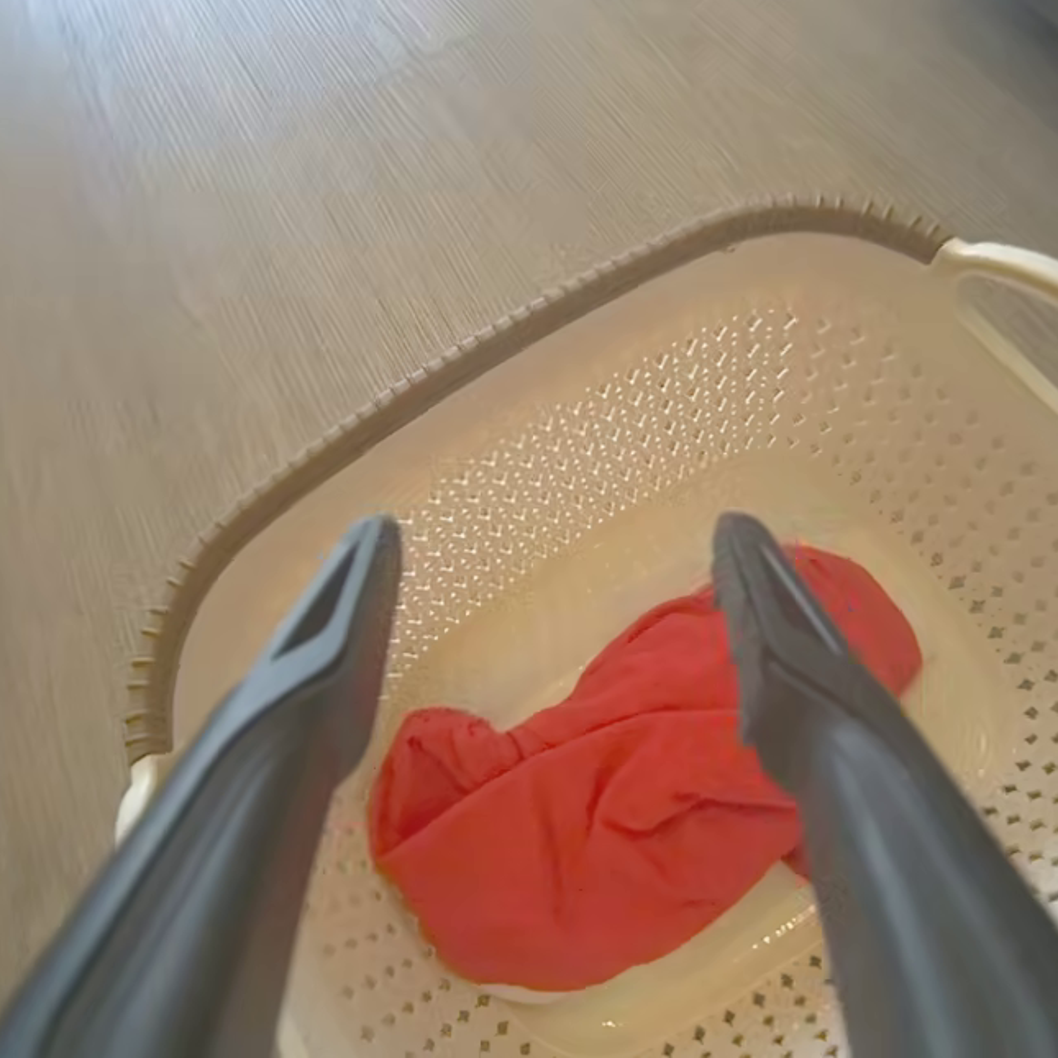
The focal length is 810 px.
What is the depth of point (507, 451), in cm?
29.5
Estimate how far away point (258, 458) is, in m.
0.433
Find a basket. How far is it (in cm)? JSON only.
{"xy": [771, 371], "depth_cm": 32.5}
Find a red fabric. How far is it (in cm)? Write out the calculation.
Location: (581, 830)
Edges: (537, 714), (644, 961)
Apparent size = sqrt((644 - 537)^2 + (961 - 714)^2) = 269 px
Physical size ≈ 9.5 cm
Distance = focal length * physical size / apparent size = 810 * 9.5 / 269 = 28.6 cm
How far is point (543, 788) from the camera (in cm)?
29.7
